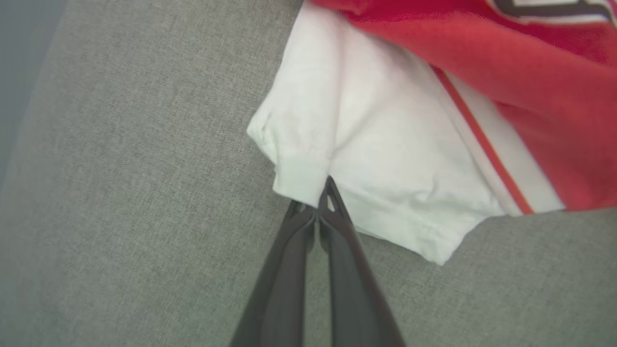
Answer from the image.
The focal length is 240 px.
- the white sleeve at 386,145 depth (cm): 11.0
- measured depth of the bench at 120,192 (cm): 12.0
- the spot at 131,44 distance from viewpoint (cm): 12.4
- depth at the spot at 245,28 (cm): 12.2
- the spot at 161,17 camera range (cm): 12.4
